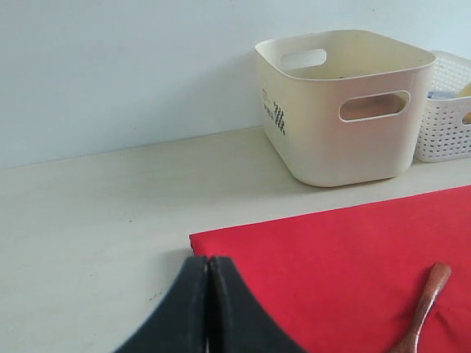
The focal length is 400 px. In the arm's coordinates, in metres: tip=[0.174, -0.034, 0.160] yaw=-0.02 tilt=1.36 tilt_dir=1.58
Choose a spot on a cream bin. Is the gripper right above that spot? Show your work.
Cream bin: pixel (348, 122)
Going straight down, the gripper lands: below the picture
Offset right in the picture: about 0.142 m
Offset up in the picture: about 0.333 m
Picture right, in the arm's axes = (cos(yaw), sin(yaw)) = (cos(-0.02), sin(-0.02)) = (1.000, -0.020)
Picture up, in the arm's axes = (-sin(yaw), cos(yaw)) = (0.020, 1.000)
Move = offset right * picture right + offset up * picture up = 0.142 * (1.000, -0.020) + 0.333 * (0.020, 1.000) = (0.149, 0.330) m
Target = tip + move = (0.174, -0.034) + (0.149, 0.330) = (0.323, 0.296) m
Distance to move = sqrt(0.149^2 + 0.330^2) = 0.362 m
Lined up (within 0.02 m)? 0.362 >= 0.02, so no
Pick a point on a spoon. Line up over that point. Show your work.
Spoon: pixel (405, 347)
Going straight down, the gripper lands: below the picture
Offset right in the picture: about 0.120 m
Offset up in the picture: about 0.097 m
Picture right, in the arm's axes = (cos(yaw), sin(yaw)) = (cos(-0.02), sin(-0.02)) = (1.000, -0.020)
Picture up, in the arm's axes = (-sin(yaw), cos(yaw)) = (0.020, 1.000)
Move = offset right * picture right + offset up * picture up = 0.120 * (1.000, -0.020) + 0.097 * (0.020, 1.000) = (0.122, 0.095) m
Target = tip + move = (0.174, -0.034) + (0.122, 0.095) = (0.296, 0.061) m
Distance to move = sqrt(0.122^2 + 0.095^2) = 0.155 m
Lined up before the move (within 0.02 m)? 0.155 >= 0.02, so no
